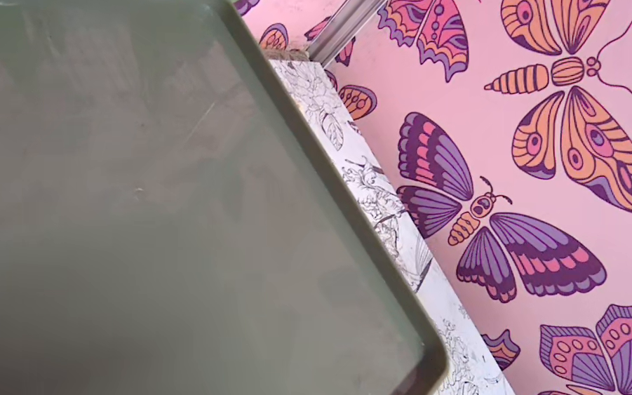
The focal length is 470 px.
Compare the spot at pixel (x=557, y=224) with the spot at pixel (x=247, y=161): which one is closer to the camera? the spot at pixel (x=247, y=161)
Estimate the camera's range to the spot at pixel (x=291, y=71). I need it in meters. 0.719m
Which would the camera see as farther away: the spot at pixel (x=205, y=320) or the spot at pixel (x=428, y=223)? the spot at pixel (x=428, y=223)
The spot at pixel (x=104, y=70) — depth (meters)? 0.164m
